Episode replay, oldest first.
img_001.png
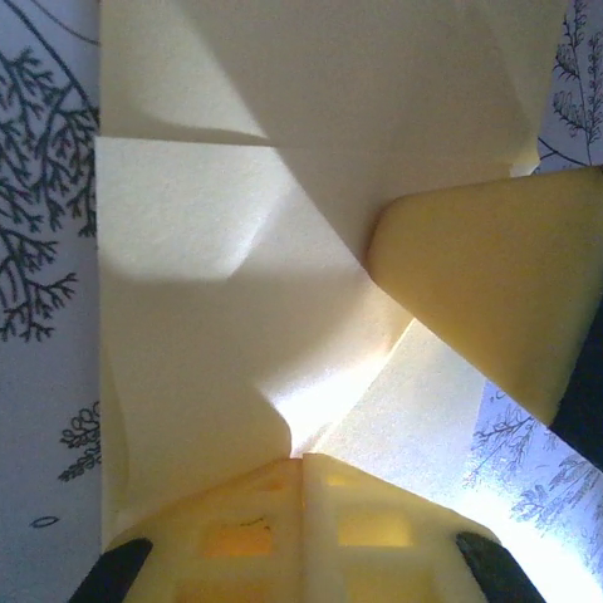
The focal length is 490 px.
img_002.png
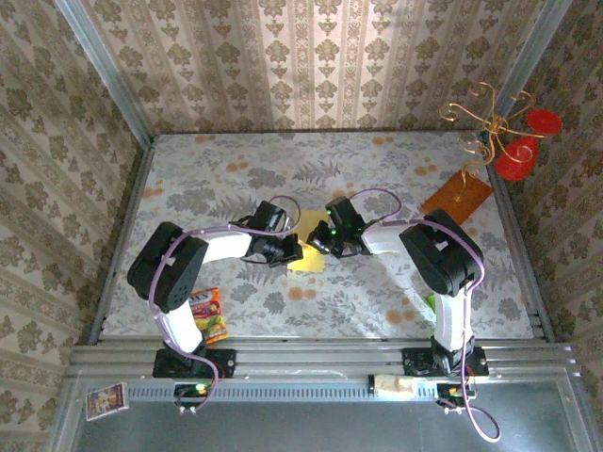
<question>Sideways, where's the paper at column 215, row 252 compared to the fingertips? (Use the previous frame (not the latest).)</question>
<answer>1.3 cm left to line up with the paper at column 215, row 252.</answer>
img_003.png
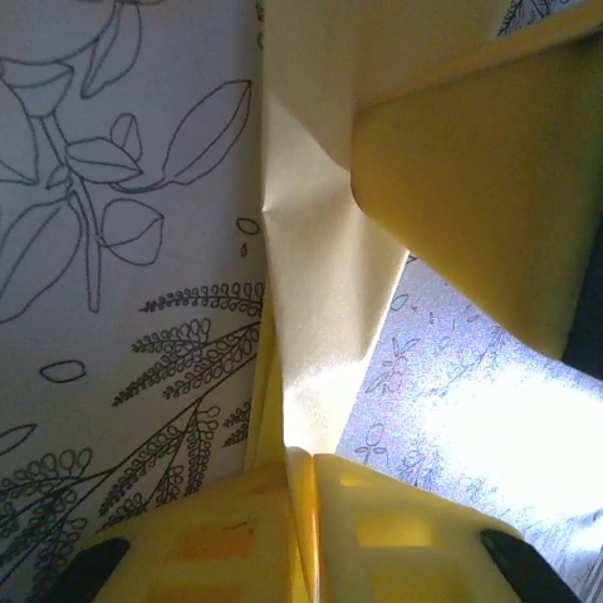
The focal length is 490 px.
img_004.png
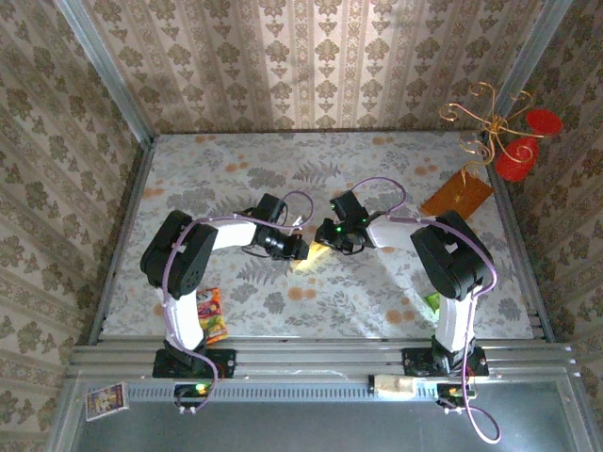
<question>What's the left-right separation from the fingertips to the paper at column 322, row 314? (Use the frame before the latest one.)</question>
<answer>0.3 cm right or so.</answer>
